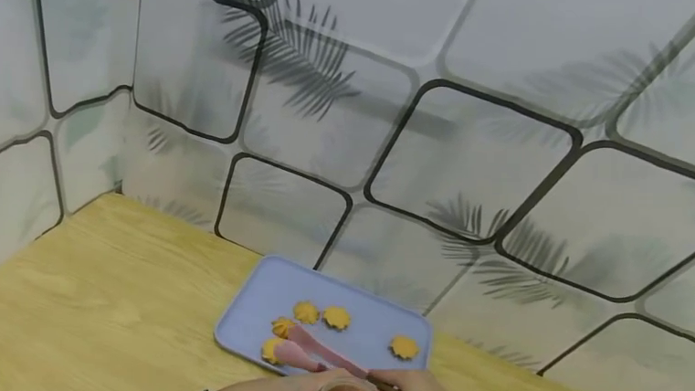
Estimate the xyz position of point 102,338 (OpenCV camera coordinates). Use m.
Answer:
(-0.307, 0.199, 0.493)

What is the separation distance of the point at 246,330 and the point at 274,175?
0.835 ft

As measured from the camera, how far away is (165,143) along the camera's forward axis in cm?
64.7

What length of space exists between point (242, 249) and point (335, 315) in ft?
0.658

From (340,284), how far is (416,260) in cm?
13.1

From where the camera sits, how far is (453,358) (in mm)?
701

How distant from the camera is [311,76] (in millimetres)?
565

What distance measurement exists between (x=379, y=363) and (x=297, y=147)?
0.359 m

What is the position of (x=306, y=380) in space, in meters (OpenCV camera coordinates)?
(-0.043, 0.223, 0.455)

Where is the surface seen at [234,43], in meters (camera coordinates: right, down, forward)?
(-0.142, -0.209, 0.557)

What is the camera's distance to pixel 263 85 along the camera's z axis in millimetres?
581

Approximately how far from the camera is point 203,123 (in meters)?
0.616

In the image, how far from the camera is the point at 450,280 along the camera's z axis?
680mm

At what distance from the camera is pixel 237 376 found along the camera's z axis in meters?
0.524

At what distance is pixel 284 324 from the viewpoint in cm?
60.5

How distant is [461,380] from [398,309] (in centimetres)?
14.7

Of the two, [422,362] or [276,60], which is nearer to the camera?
[276,60]

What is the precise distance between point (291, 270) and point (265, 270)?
0.043 m

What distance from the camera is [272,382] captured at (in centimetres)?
43.9
